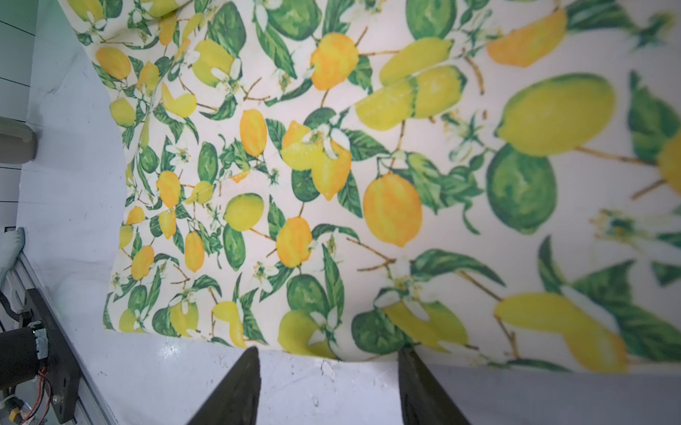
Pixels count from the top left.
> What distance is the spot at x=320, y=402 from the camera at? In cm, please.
12.9
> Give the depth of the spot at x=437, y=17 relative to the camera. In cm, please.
9.5
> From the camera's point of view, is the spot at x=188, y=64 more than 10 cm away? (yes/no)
yes
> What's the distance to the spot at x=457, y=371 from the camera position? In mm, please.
102
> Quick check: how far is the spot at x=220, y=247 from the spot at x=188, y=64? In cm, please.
9.7
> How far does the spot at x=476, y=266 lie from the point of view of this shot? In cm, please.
8.4
